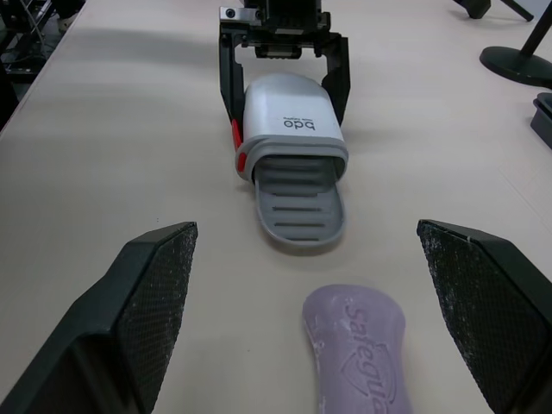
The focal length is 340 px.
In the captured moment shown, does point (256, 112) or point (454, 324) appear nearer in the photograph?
point (454, 324)

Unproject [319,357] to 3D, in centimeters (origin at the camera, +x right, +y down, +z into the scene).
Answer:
(1.9, 6.8, 15.4)

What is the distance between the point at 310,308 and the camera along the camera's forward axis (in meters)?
0.17

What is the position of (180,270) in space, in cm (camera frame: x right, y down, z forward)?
(-2.6, 1.6, 8.9)

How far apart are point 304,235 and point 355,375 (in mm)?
92

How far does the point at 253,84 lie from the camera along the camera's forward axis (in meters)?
0.25

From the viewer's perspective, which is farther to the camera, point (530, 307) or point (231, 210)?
point (231, 210)

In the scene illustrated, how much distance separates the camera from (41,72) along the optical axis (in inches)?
13.88

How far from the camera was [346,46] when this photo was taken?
0.25 meters

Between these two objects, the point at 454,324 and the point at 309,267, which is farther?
the point at 309,267

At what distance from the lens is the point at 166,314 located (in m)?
0.08

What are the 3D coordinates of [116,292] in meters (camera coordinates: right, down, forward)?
(-0.029, 0.015, 0.060)

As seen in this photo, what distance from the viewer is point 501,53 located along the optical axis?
0.50 meters

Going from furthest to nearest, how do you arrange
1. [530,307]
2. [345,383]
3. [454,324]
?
1. [345,383]
2. [454,324]
3. [530,307]

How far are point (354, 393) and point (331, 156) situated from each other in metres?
0.15

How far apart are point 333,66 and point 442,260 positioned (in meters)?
0.21

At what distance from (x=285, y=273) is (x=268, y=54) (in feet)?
0.56

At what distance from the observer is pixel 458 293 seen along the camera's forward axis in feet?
0.27

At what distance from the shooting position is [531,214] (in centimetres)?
28.2

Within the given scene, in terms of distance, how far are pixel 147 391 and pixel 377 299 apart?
12.6cm

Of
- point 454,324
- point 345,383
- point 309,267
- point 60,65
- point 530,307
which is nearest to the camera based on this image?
point 530,307

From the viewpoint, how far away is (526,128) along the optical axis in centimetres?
39.3
